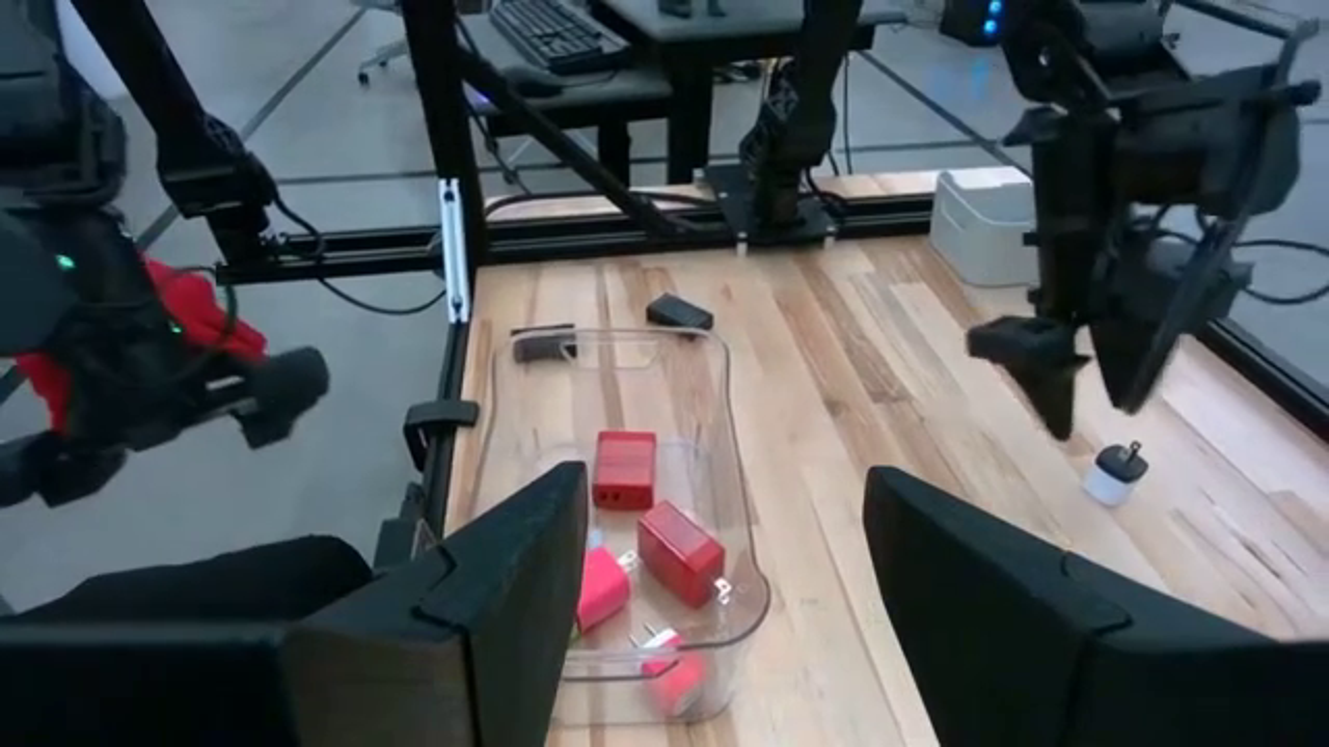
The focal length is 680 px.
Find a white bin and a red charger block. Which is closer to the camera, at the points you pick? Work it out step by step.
White bin: pixel (977, 239), depth ≈ 72.3 cm
Red charger block: pixel (626, 447), depth ≈ 51.9 cm
Depths: 51.9 < 72.3
Closer: red charger block
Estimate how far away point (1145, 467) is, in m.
0.50
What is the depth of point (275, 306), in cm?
229.3
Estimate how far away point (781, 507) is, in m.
0.51
